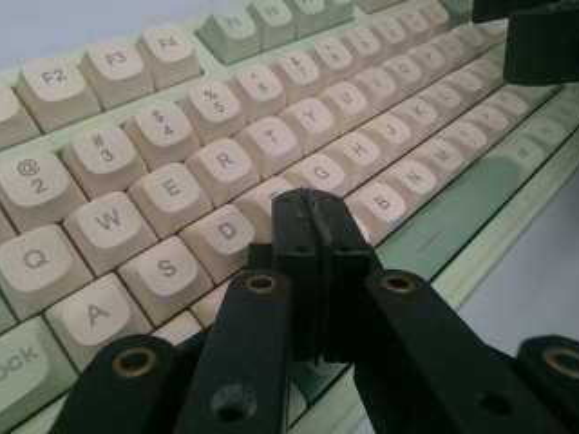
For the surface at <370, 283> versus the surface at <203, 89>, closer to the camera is the surface at <370, 283>.
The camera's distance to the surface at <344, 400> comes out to 97 mm.
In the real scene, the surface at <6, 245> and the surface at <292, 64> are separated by 106 mm, point to point.
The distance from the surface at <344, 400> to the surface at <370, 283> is 40 mm.
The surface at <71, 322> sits 82 mm from the camera.
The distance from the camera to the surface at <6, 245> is 85 mm.
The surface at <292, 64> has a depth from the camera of 142 mm.
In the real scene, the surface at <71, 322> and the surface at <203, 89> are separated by 78 mm, point to point.
